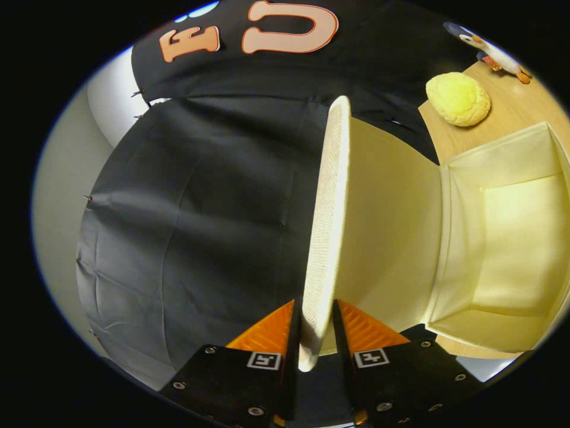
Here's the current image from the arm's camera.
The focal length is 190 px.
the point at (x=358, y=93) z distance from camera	25.7 inches
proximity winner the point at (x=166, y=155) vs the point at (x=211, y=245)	the point at (x=211, y=245)
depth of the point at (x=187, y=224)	24.2 inches
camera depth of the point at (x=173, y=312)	20.0 inches
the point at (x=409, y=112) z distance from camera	25.2 inches
